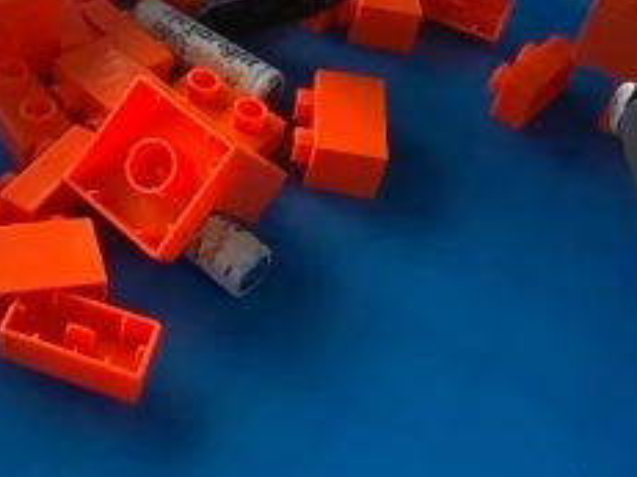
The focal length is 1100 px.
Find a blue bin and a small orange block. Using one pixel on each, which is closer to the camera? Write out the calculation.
Blue bin: pixel (431, 459), depth ≈ 21.9 cm
Small orange block: pixel (340, 114), depth ≈ 27.2 cm
Comparison: 21.9 < 27.2
Closer to the camera: blue bin
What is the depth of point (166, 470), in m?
0.210
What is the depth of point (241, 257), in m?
0.237
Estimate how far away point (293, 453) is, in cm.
21.6
